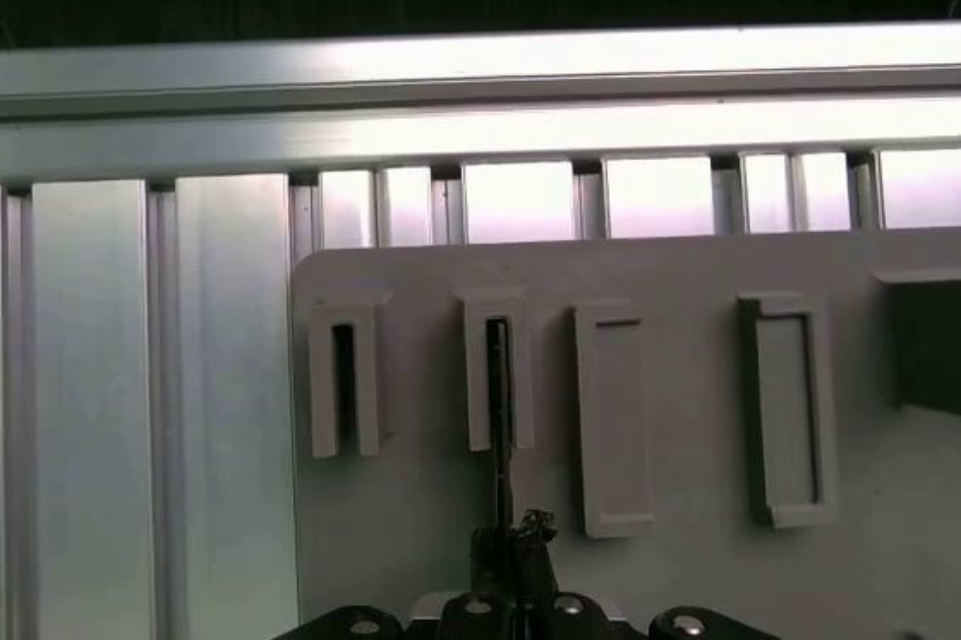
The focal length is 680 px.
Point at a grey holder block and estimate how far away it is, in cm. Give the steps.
Pixel: (785, 326)
Endpoints: (781, 294), (797, 525)
Size in the image = sqrt((797 - 781)^2 + (525 - 294)^2) = 232 px
Real size ≈ 5.8 cm
Distance = focal length * real size / size in the image = 680 * 5.8 / 232 = 17.0 cm
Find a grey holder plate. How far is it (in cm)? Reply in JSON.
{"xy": [735, 452], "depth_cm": 18.1}
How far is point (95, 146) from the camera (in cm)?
18.7
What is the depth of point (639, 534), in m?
0.169
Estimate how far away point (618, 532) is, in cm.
16.8
